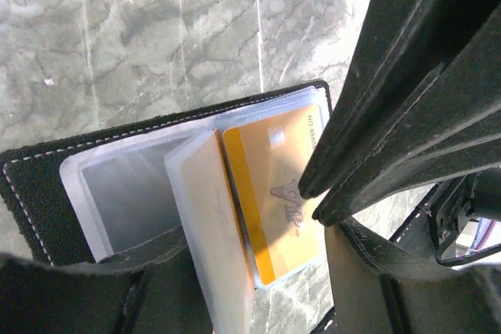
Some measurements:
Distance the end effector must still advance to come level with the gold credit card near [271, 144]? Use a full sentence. The forward offset of the gold credit card near [271, 144] from the gripper's fingertips along the tool axis is 1.8 cm.
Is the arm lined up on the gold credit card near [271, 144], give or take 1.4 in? yes
